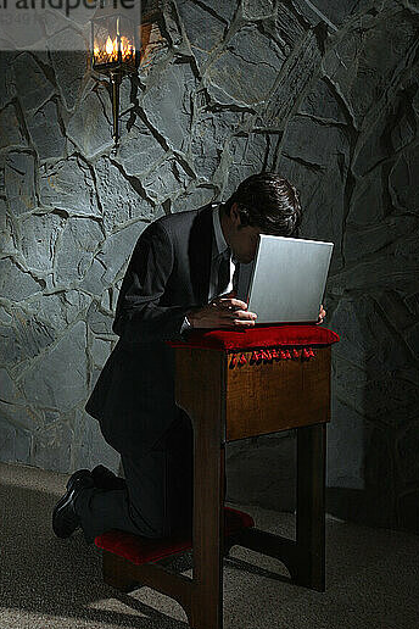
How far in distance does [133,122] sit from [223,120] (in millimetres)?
438

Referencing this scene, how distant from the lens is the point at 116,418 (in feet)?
6.40

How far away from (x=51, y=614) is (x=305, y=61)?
199 cm

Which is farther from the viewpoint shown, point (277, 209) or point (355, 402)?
point (355, 402)

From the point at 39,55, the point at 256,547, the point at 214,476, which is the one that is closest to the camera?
the point at 214,476

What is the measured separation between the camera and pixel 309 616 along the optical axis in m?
1.82

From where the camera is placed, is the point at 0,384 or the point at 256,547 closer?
the point at 256,547

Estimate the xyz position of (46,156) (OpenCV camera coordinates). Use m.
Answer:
(-0.73, -0.71, 3.25)

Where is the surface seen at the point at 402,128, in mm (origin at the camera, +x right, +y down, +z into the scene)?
(648, -623, 2450)

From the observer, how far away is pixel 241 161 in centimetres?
277

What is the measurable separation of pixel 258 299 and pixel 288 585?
2.86ft

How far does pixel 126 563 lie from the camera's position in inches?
75.5

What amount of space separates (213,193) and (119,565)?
1478 mm

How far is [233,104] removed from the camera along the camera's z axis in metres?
2.78

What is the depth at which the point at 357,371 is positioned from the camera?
254 cm

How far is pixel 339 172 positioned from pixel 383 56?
0.40m

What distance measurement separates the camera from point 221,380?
5.39ft

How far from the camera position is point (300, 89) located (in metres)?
2.64

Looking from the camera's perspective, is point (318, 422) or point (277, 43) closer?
point (318, 422)

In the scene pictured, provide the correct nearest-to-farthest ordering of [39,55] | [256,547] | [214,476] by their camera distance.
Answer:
[214,476] → [256,547] → [39,55]

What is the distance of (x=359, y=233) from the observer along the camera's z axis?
8.32 feet

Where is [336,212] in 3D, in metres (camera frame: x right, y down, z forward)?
(0.45, -0.36, 2.58)

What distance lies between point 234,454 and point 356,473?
0.48 m
